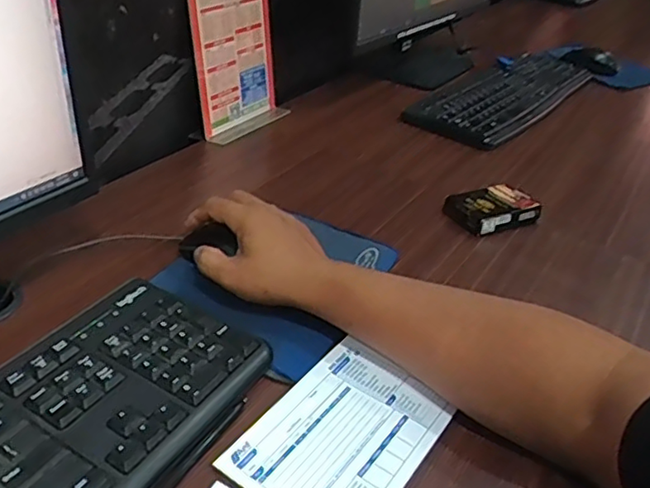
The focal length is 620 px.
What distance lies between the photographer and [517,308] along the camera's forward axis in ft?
1.48

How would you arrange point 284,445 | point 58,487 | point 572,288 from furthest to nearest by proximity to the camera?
point 572,288
point 284,445
point 58,487

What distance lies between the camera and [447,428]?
0.45 m

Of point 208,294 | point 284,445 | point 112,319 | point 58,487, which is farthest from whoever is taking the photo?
point 208,294

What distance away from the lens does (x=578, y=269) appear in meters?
0.64

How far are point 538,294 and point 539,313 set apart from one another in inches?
7.31

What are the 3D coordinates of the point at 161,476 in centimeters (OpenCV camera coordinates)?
(-10.2, 14.6, 38.9)

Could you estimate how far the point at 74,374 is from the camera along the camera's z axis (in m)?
0.43

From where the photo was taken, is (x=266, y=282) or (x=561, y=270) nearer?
(x=266, y=282)

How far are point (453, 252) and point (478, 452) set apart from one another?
0.29 m

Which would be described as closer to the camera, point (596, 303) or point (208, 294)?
point (208, 294)

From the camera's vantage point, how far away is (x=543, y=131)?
855 millimetres

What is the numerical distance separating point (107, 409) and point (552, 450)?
30.1 cm

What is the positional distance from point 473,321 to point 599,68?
96.1 cm

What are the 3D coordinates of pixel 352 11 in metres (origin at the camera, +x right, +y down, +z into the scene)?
(0.040, -0.336, 0.895)

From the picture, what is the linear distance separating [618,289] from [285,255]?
1.176 feet

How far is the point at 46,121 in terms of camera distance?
1.589 ft

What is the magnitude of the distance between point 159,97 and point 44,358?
0.41m

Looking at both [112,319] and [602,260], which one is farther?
[602,260]

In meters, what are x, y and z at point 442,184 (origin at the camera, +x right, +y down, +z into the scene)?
(0.185, -0.093, 0.975)

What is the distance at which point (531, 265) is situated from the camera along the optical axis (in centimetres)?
62.3

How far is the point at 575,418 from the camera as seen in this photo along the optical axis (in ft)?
1.32

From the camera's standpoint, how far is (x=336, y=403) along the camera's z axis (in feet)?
1.50
